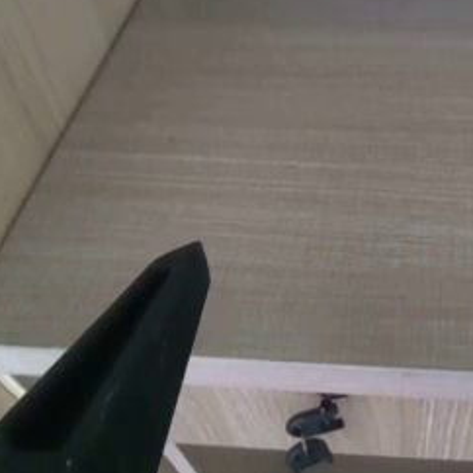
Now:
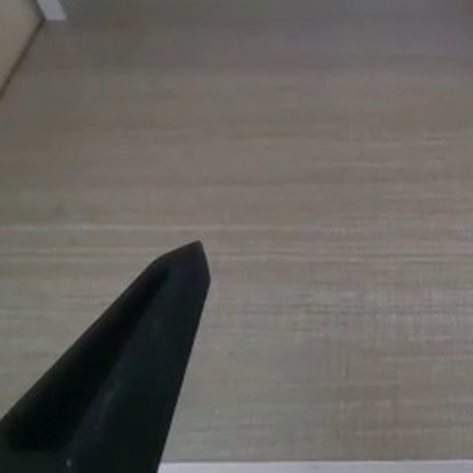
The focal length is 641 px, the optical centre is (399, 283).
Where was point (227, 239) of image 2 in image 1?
[326, 175]
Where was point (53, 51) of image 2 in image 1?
[161, 5]
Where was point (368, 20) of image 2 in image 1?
out of view
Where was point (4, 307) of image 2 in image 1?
[126, 223]
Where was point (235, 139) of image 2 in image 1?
[333, 88]
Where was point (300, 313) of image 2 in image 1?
[395, 241]
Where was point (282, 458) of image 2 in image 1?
[379, 365]
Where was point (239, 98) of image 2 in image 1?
[335, 52]
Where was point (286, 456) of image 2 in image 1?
[383, 363]
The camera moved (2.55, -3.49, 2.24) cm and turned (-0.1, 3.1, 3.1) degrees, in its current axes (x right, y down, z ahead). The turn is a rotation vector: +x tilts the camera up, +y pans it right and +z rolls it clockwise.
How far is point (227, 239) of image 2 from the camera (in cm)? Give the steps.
In image 1: (326, 175)
Lens distortion: small
Without the rotation = (326, 175) rotated by (0.1, -3.1, -3.1) degrees = (285, 178)
Disparity in y = 178 − 239 = -61 px
Pixels from centre = 178 − 283 = -105 px
Depth = (focal length × move down − pixels from centre × move ahead) / disparity = (641 × (-3.49) − (-105) × 2.24) / (-61) = (-2237.09 − (-235.2)) / (-61) = -2001.89 / (-61) = 32.8 cm
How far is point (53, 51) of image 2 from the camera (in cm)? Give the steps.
In image 1: (161, 5)
Lens distortion: too large to triangulate
Estimated depth ≈ 40.5 cm
